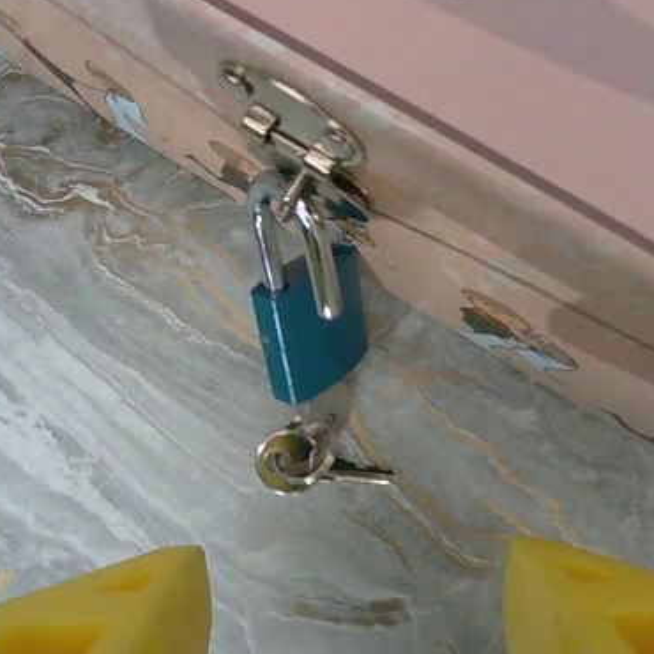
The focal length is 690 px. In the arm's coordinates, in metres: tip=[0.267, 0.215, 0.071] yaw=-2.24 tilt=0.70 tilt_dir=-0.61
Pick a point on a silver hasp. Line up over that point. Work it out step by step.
Silver hasp: pixel (296, 138)
Where the gripper would land: (368, 547)
Error right in the image ≈ -0.008 m
Error up in the image ≈ 0.061 m
Image right, in the arm's axes = (cos(yaw), sin(yaw)) = (cos(-2.24), sin(-2.24)) = (-0.620, -0.784)
Image up, in the arm's axes = (-sin(yaw), cos(yaw)) = (0.784, -0.620)
Move = error right * image right + error up * image up = -0.008 * (-0.620, -0.784) + 0.061 * (0.784, -0.620) = (0.053, -0.032) m
Target = tip + move = (0.267, 0.215) + (0.053, -0.032) = (0.320, 0.183) m
Length of the move = sqrt(0.053^2 + (-0.032)^2) = 0.062 m
Already lined up (within 0.02 m)? 0.062 >= 0.02, so no
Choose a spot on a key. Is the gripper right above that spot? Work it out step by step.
Key: pixel (313, 453)
Where the gripper would land: (368, 547)
Error right in the image ≈ -0.012 m
Error up in the image ≈ 0.020 m
Image right, in the arm's axes = (cos(yaw), sin(yaw)) = (cos(-2.24), sin(-2.24)) = (-0.620, -0.784)
Image up, in the arm's axes = (-sin(yaw), cos(yaw)) = (0.784, -0.620)
Move = error right * image right + error up * image up = -0.012 * (-0.620, -0.784) + 0.020 * (0.784, -0.620) = (0.023, -0.003) m
Target = tip + move = (0.267, 0.215) + (0.023, -0.003) = (0.290, 0.212) m
Length of the move = sqrt(0.023^2 + (-0.003)^2) = 0.023 m
Lined up (within 0.02 m)? 0.023 >= 0.02, so no
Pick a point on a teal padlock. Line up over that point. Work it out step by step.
Teal padlock: pixel (306, 334)
Where the gripper would land: (368, 547)
Error right in the image ≈ -0.011 m
Error up in the image ≈ 0.042 m
Image right, in the arm's axes = (cos(yaw), sin(yaw)) = (cos(-2.24), sin(-2.24)) = (-0.620, -0.784)
Image up, in the arm's axes = (-sin(yaw), cos(yaw)) = (0.784, -0.620)
Move = error right * image right + error up * image up = -0.011 * (-0.620, -0.784) + 0.042 * (0.784, -0.620) = (0.040, -0.017) m
Target = tip + move = (0.267, 0.215) + (0.040, -0.017) = (0.307, 0.198) m
Length of the move = sqrt(0.040^2 + (-0.017)^2) = 0.043 m
Already lined up (within 0.02 m)? 0.043 >= 0.02, so no
